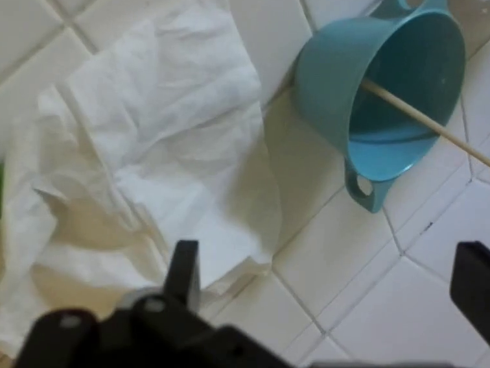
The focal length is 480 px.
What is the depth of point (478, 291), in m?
0.144
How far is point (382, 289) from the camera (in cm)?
47.3
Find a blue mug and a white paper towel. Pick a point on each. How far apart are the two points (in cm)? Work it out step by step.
Blue mug: pixel (402, 41), depth: about 28.0 cm
White paper towel: pixel (137, 172), depth: about 23.9 cm
Gap across the image: about 16.8 cm
Depth gap = 28.0 - 23.9 = 4.1 cm
Total distance = sqrt(gap across the image^2 + depth gap^2) = sqrt(16.8^2 + 4.1^2) = 17.3 cm
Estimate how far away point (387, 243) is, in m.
0.456
